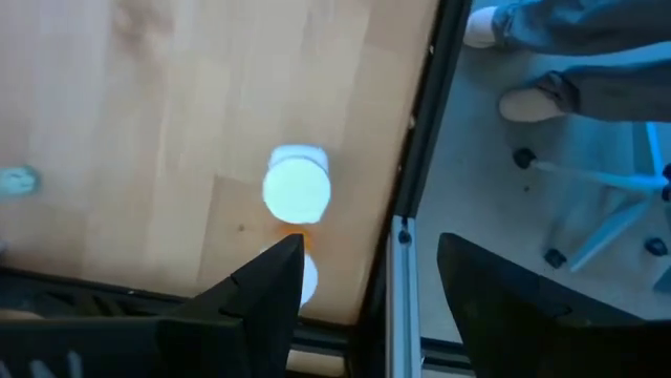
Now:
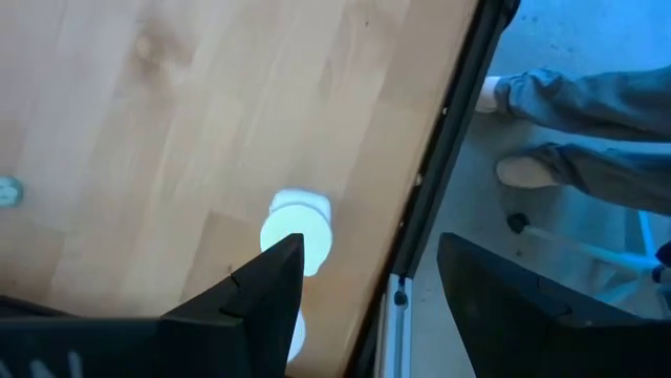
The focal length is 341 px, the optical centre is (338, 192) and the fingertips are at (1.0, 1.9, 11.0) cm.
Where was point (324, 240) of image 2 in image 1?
[323, 191]
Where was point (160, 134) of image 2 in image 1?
[155, 107]
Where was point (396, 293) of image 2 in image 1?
[400, 233]
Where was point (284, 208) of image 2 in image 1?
[283, 162]
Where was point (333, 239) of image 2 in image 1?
[333, 189]
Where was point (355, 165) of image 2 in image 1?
[348, 114]
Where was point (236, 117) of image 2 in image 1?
[224, 80]
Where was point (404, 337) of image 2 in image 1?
[410, 277]
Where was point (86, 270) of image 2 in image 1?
[110, 244]
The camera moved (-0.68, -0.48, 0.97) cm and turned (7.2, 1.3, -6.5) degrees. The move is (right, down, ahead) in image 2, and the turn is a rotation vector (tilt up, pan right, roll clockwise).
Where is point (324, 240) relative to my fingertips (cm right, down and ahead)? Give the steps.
In image 1: (323, 191)
Lens distortion: small
With the camera's turn undone = (323, 191) rotated by (-7.2, -1.3, 6.5) degrees = (313, 232)
Disparity in x = 313 − 324 = -11 px
Pixels from centre = 313 − 338 = -25 px
Depth = (focal length × move right − pixels from centre × move ahead) ÷ disparity = (341 × (-0.68) − (-25) × 0.97) ÷ (-11) = (-231.88 − (-24.25)) ÷ (-11) = -207.63 ÷ (-11) = 18.9 cm
Right of the camera = (x − centre x) × depth ÷ focal length = (324 − 338) × 18.9 ÷ 341 = -0.8 cm
Down from the camera = (y − centre y) × depth ÷ focal length = (240 − 192) × 18.9 ÷ 341 = 2.7 cm
From the fingertips = (right, down, depth) − fingertips = (-0.8, 2.7, 18.9) − (1.0, 1.9, 11.0) = (-1.8, 0.8, 7.9) cm
Between the fingers? no
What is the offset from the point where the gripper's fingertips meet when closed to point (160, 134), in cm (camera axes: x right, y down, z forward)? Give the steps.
In image 1: (155, 107)
Lens distortion: small
With the camera's turn undone = (155, 107) rotated by (-7.2, -1.3, 6.5) degrees = (158, 130)
Disparity in y = 130 − 134 = -4 px, too small to triangulate
Depth by eye ≈ 25.5 cm
Right of the camera = (x − centre x) × depth ÷ focal length = (160 − 338) × 25.5 ÷ 341 = -13.3 cm
Down from the camera = (y − centre y) × depth ÷ focal length = (134 − 192) × 25.5 ÷ 341 = -4.3 cm
From the fingertips = (right, down, depth) − fingertips = (-13.3, -4.3, 25.5) − (1.0, 1.9, 11.0) = (-14.3, -6.2, 14.5) cm
Between the fingers? no
